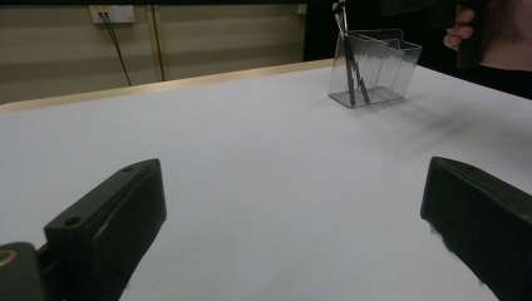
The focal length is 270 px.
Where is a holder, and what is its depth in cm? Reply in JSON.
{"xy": [375, 59], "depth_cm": 38.4}
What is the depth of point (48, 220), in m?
0.21
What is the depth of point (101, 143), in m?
0.30
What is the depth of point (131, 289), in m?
0.17
